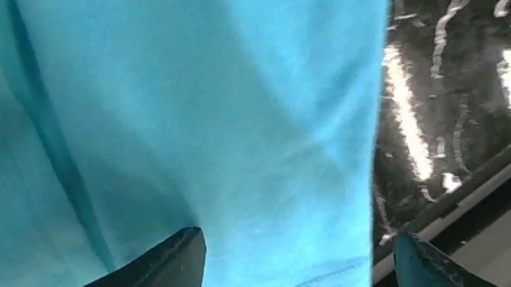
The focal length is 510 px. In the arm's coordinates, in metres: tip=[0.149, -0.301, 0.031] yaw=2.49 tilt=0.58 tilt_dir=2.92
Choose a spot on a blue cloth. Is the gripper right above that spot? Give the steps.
Blue cloth: pixel (133, 47)
Going straight down, the gripper lands at: (268, 207)
Error right in the picture ≈ -0.031 m
Error up in the picture ≈ 0.058 m
Picture right, in the arm's axes = (cos(yaw), sin(yaw)) = (cos(2.49), sin(2.49)) = (-0.795, 0.606)
Picture up, in the arm's axes = (-sin(yaw), cos(yaw)) = (-0.606, -0.795)
Move = error right × picture right + error up × picture up = -0.031 × (-0.795, 0.606) + 0.058 × (-0.606, -0.795) = (-0.011, -0.065) m
New position = tip + move = (0.149, -0.301) + (-0.011, -0.065) = (0.138, -0.366) m
Distance to move = √((-0.011)² + (-0.065)²) = 0.066 m
Lined up (within 0.02 m)? 0.066 ≥ 0.02, so no
